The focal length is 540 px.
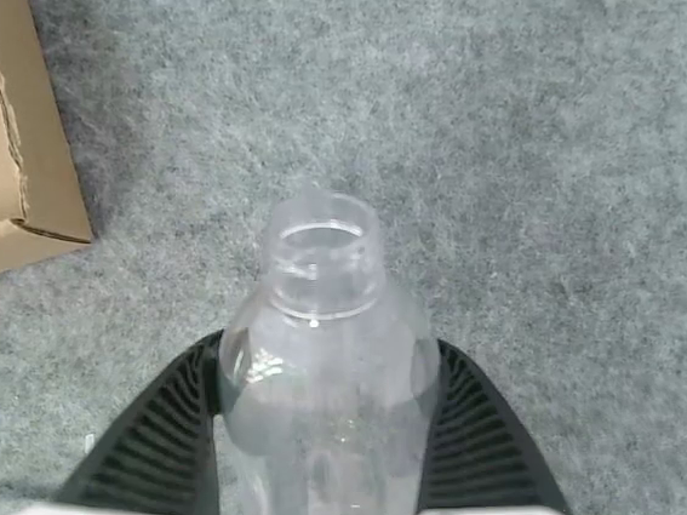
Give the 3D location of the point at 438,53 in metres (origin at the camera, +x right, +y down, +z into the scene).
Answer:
(0.038, -0.081, 0.219)

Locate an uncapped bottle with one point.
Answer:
(325,320)

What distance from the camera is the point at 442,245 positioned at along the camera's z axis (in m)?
0.21

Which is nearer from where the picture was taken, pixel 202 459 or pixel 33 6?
pixel 202 459

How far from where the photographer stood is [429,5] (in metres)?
0.22

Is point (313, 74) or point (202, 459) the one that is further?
point (313, 74)

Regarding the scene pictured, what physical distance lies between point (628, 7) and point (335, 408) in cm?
20.6

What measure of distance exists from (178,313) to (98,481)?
135 millimetres

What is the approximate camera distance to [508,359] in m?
0.21

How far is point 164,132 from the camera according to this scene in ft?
0.71

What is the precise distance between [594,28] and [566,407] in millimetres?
151

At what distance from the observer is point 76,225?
0.20 m

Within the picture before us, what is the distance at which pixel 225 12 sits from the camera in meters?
0.22

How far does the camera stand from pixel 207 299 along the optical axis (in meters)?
0.21

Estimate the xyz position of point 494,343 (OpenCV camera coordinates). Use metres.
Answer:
(0.059, 0.034, 0.213)

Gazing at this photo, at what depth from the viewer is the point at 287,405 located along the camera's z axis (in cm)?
11.3

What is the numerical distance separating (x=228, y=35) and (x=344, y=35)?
0.05 m

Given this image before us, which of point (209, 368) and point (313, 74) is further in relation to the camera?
point (313, 74)
